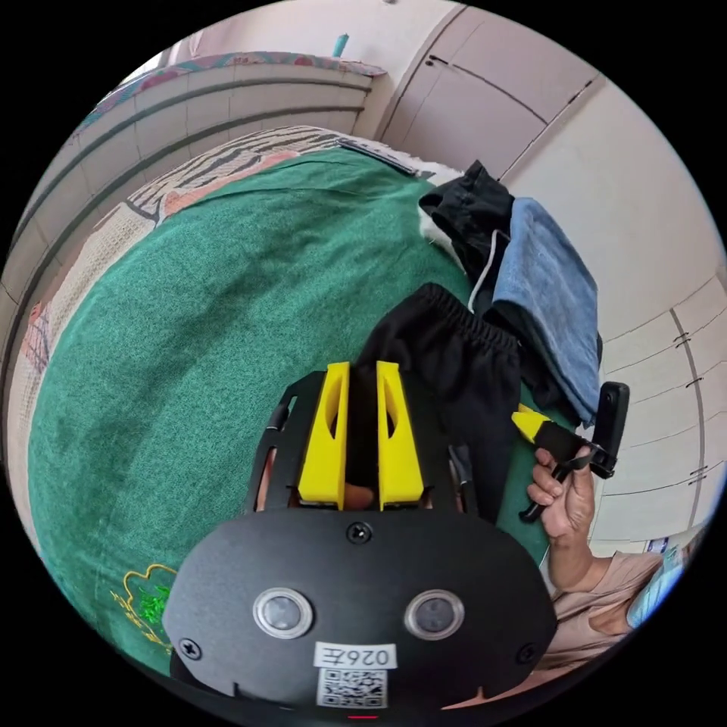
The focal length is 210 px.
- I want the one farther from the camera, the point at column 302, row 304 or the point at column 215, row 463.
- Comparing the point at column 215, row 463 and the point at column 302, row 304, the more distant object is the point at column 302, row 304.
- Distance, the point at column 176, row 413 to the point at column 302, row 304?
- A straight line from the point at column 176, row 413 to the point at column 302, row 304 would be 18.7 cm long.
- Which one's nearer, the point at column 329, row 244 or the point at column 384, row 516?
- Of the point at column 329, row 244 and the point at column 384, row 516, the shallower in depth is the point at column 384, row 516.
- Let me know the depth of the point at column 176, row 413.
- Looking through the camera, the point at column 176, row 413 is about 16.3 cm away.
